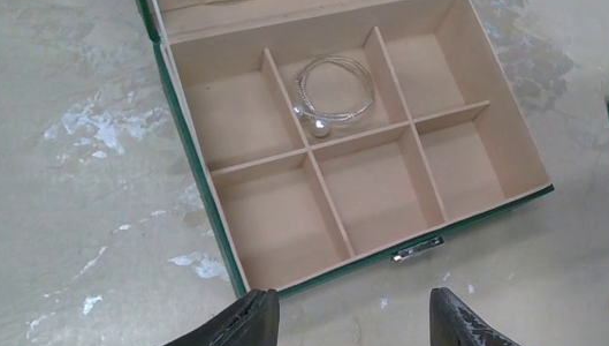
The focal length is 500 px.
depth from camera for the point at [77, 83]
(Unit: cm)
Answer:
36.8 cm.
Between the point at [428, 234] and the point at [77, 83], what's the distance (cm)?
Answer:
25.9 cm.
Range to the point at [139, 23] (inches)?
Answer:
15.3 in.
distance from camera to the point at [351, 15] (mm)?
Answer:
357 mm.
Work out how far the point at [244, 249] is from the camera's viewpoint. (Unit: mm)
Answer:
344 mm.
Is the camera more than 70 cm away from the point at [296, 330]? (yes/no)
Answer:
No.
